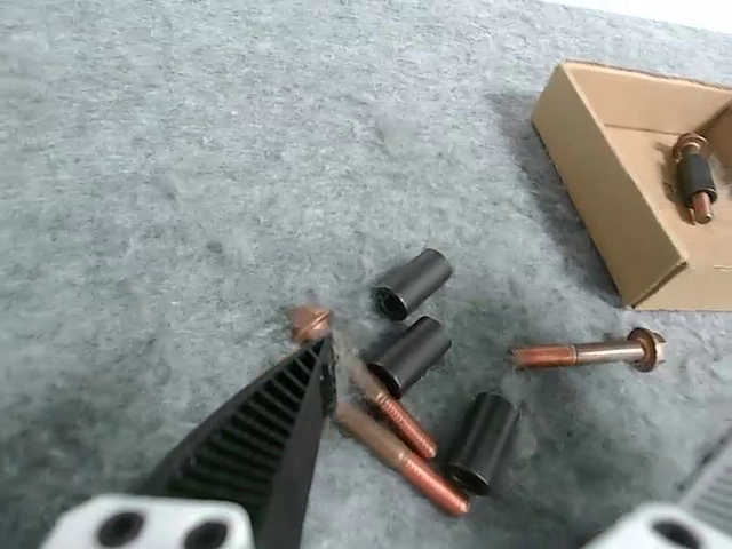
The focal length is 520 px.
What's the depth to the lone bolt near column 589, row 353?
21.2 cm
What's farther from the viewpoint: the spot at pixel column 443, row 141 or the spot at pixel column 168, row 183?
the spot at pixel column 443, row 141
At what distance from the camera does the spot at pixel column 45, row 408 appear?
16.4 cm
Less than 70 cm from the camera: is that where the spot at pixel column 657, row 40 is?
yes
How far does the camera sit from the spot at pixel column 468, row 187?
26.3 cm
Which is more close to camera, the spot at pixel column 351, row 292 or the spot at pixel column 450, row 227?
the spot at pixel column 351, row 292
